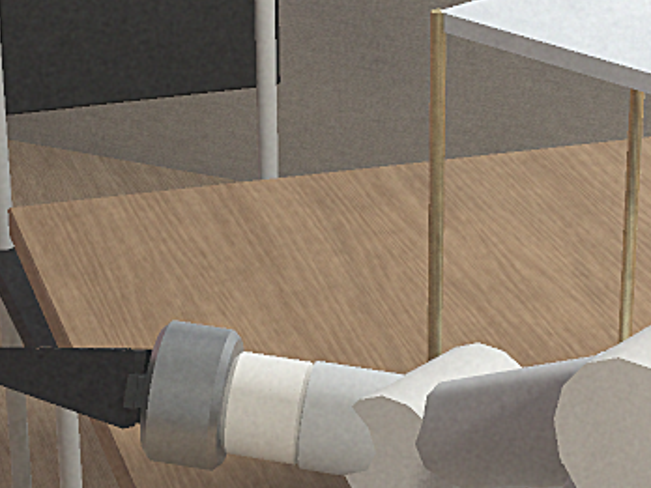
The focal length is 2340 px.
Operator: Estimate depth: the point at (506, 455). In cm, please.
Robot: 105 cm
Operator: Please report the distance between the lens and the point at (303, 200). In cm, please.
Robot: 210 cm
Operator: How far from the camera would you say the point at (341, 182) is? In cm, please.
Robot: 214 cm
